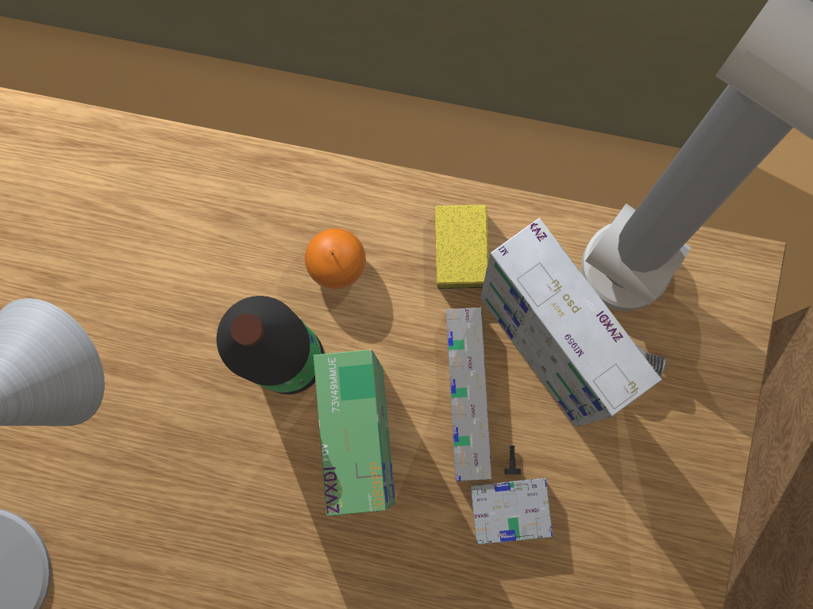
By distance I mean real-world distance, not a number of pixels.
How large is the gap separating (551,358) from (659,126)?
977 mm

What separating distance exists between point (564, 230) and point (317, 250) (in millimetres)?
307

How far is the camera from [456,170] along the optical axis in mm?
2169

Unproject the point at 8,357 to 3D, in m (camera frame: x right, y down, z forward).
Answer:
(-0.353, 0.047, 1.032)

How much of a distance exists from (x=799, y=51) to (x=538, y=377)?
25.40 inches

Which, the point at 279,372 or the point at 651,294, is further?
the point at 651,294

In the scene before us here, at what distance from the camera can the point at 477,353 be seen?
4.532 feet

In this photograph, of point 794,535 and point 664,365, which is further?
point 794,535

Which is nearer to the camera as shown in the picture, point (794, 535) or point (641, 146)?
point (794, 535)

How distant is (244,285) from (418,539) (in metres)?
0.376

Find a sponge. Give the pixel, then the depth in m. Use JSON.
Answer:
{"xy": [461, 246], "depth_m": 1.399}

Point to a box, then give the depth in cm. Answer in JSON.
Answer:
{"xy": [564, 327], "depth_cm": 111.0}

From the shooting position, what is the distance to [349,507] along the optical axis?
3.838 feet

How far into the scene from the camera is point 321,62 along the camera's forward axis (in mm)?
2108

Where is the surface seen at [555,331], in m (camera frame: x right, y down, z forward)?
(0.142, 0.026, 1.109)

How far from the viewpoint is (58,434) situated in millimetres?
1421

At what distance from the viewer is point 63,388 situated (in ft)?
3.450

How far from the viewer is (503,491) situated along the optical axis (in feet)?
4.482

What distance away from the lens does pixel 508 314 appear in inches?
50.75
